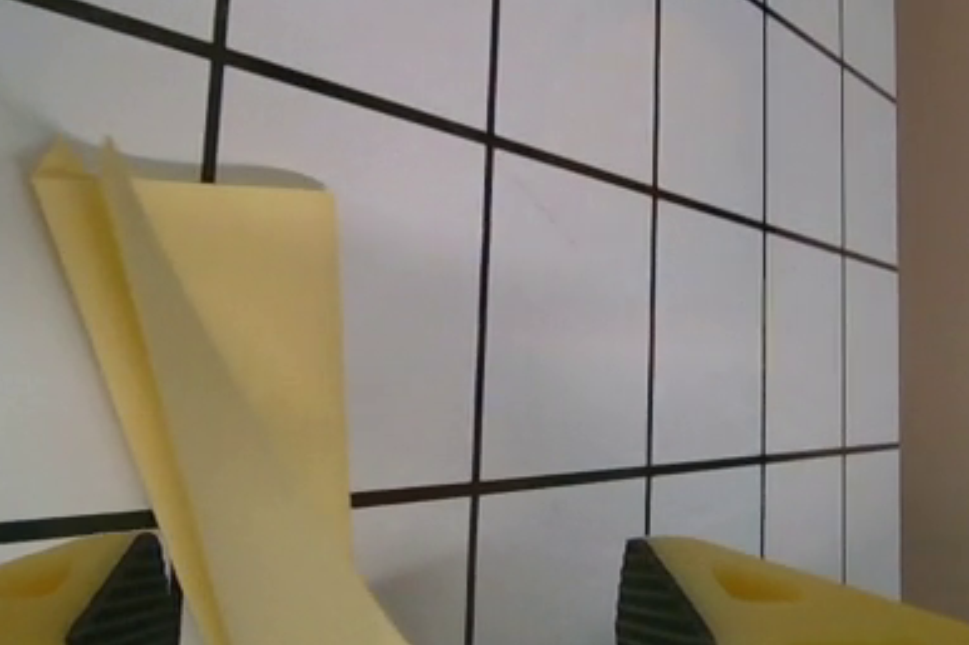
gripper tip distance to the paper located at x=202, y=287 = 0.126 metres
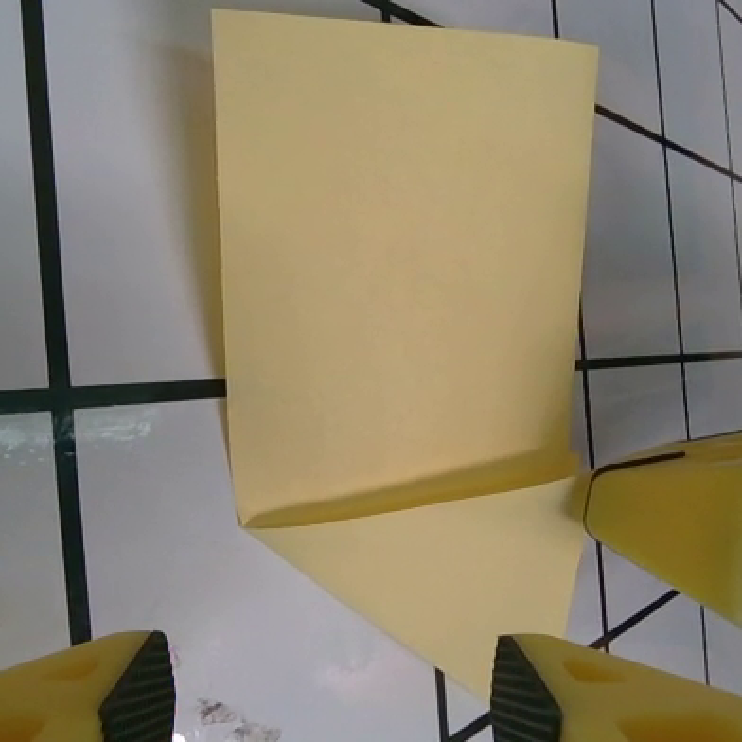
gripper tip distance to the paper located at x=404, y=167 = 0.109 metres
